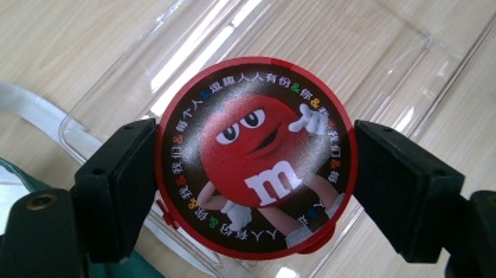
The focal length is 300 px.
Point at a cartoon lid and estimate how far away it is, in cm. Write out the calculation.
Location: (256, 150)
Edges: (256, 57), (256, 259)
Size in pixels = 259 − 57 = 202 px
Physical size ≈ 5.7 cm
Distance = focal length × physical size / size in pixels = 300 × 5.7 / 202 = 8.5 cm
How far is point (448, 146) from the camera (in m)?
0.252
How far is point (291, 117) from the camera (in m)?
0.085
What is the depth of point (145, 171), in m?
0.086
